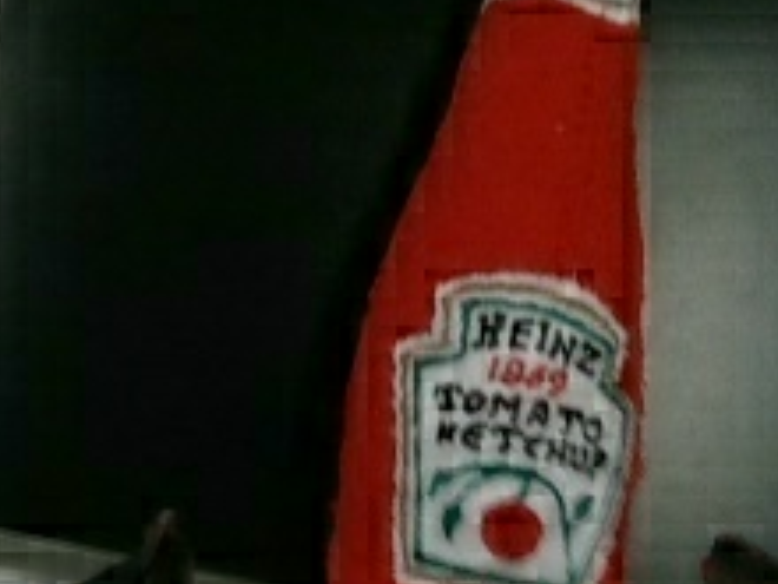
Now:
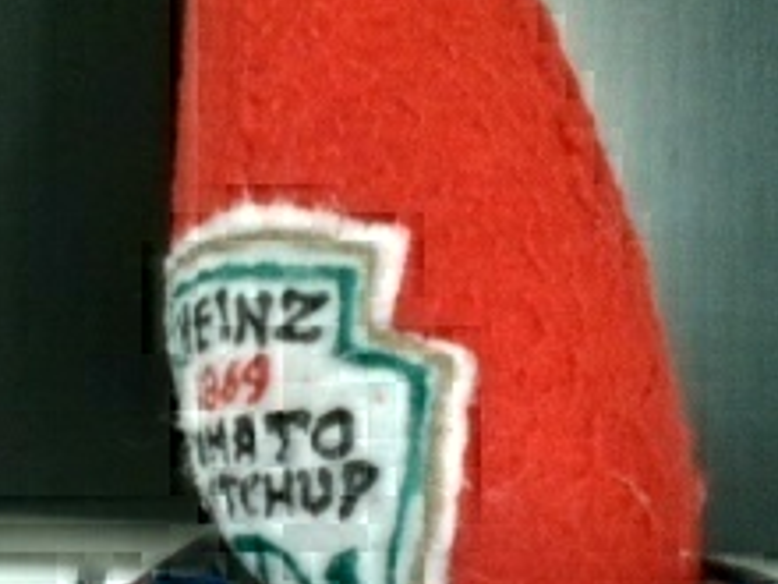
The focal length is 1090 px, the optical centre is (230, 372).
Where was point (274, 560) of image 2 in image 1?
moved
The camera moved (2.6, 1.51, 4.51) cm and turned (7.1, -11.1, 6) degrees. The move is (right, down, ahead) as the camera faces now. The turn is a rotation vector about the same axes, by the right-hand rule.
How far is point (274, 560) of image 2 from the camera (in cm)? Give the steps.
Same point in image 1: it moved, so can't triangulate
Depth: about 13.6 cm
